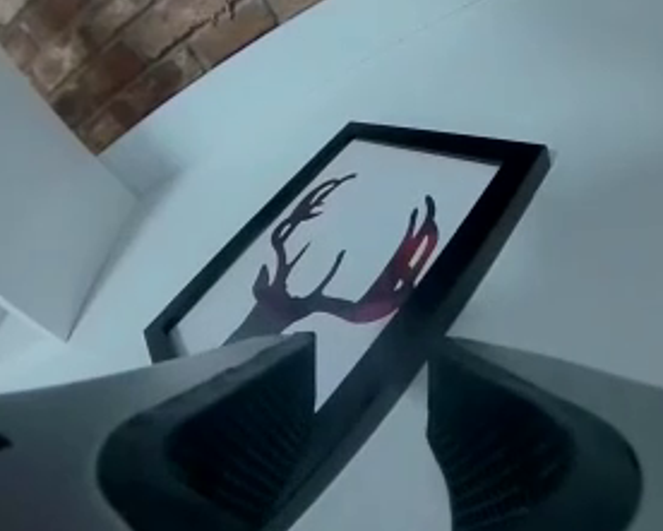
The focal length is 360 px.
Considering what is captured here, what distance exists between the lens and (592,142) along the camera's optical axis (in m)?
0.143

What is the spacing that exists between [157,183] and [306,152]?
0.273m

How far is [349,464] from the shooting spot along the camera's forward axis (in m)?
0.133

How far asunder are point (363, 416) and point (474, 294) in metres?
0.063

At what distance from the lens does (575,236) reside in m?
0.128

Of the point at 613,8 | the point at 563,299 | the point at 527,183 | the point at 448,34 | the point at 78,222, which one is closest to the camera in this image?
the point at 563,299

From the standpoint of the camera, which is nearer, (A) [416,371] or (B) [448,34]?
(A) [416,371]

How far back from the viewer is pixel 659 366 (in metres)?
0.091

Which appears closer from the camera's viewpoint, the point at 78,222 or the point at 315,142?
the point at 315,142

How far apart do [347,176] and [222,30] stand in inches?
13.16

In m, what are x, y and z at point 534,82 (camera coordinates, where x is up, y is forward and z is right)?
(0.110, 0.187, 0.129)

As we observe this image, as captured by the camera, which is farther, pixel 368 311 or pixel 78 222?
pixel 78 222

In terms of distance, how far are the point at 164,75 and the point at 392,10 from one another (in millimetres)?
321

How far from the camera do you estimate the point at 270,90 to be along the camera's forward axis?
0.380m

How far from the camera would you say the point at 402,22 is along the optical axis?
0.326 meters

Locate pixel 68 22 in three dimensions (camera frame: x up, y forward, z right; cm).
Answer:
(29.5, 36.1, -36.8)

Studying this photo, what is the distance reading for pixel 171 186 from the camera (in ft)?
1.377

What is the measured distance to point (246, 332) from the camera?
19.1 centimetres

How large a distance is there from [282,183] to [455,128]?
0.456 feet

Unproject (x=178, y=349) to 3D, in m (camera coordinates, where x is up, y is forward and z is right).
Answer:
(-0.051, 0.211, -0.087)

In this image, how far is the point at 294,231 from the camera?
220mm

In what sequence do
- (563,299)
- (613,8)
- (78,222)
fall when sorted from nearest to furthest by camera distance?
1. (563,299)
2. (613,8)
3. (78,222)

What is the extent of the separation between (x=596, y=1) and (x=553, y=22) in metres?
0.046
